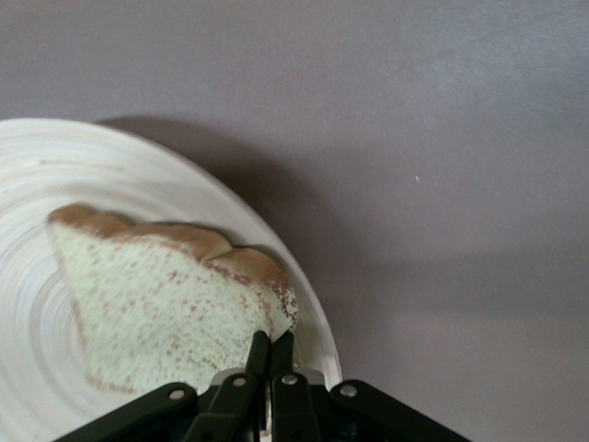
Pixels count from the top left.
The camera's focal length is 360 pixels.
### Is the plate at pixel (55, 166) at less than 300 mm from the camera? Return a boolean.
True

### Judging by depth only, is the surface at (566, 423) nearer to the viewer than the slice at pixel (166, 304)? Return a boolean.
False

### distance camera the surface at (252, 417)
111 mm.

